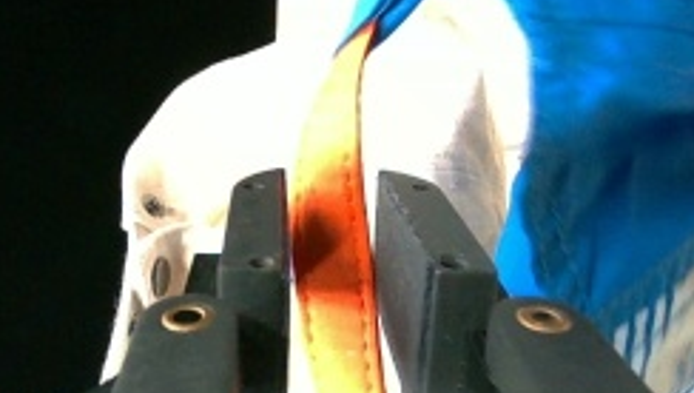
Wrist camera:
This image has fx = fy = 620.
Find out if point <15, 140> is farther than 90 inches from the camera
no
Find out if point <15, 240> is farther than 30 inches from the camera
yes
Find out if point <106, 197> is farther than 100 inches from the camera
no
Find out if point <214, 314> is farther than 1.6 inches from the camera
yes
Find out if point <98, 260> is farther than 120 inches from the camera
no
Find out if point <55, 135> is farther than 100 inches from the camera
no
